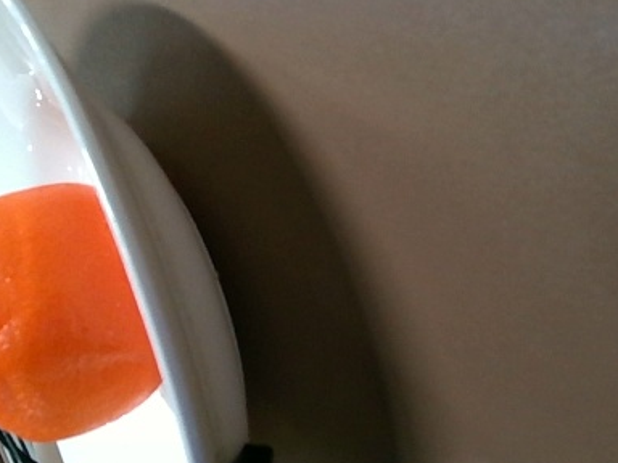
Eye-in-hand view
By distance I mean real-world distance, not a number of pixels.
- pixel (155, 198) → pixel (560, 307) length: 8.1 centimetres
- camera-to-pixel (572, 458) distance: 9.3 centimetres
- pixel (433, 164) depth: 9.8 centimetres
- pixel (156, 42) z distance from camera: 16.1 centimetres
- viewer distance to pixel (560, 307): 8.7 centimetres
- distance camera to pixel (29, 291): 14.8 centimetres
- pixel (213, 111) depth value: 14.8 centimetres
